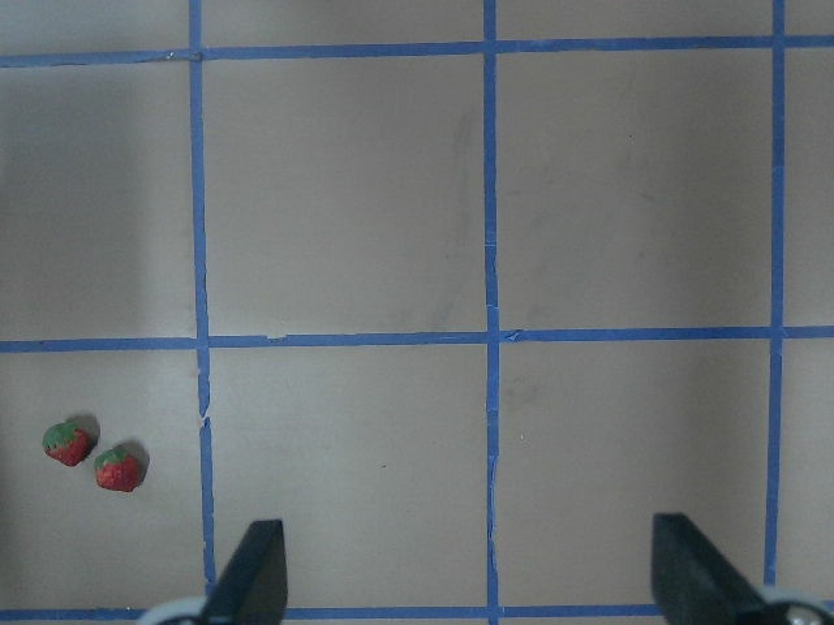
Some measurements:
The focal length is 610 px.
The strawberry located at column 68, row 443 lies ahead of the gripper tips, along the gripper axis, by 31 centimetres.
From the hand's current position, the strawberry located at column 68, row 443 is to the left.
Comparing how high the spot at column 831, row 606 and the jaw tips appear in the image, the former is lower.
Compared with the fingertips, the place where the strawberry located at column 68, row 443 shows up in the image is higher.
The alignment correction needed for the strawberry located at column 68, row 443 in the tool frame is 30 centimetres left and 8 centimetres down.
